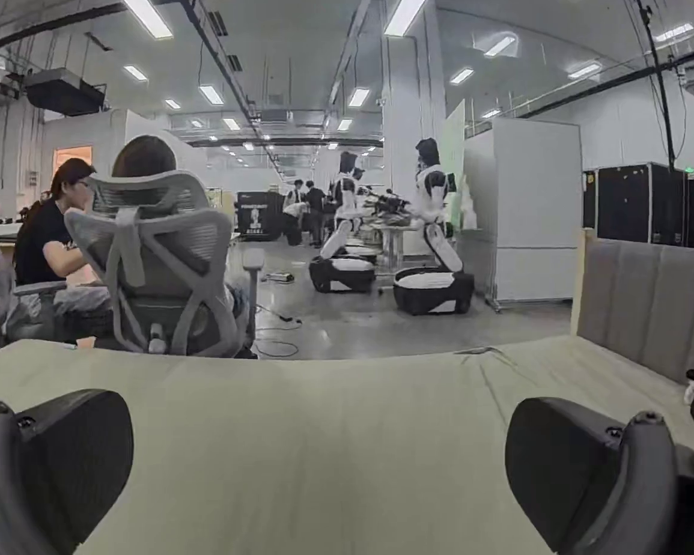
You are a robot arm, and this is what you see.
Query: If you stretched a string from the spot at pixel (x=532, y=105) straight to the spot at pixel (x=343, y=157), how long would it be (feet)? Answer in JSON.
Result: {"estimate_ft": 19.6}
Query: The spot at pixel (x=553, y=3) is how far from the spot at pixel (x=285, y=473) (feet)? Answer in JSON.
Result: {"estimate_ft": 25.0}
Query: From the spot at pixel (x=394, y=168), how far is the spot at pixel (x=128, y=56) (feet)? Answer in JSON.
Result: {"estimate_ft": 20.2}
Query: Quick one: depth of the spot at pixel (x=394, y=168) (feet)? Answer in JSON.
Result: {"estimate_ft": 18.7}
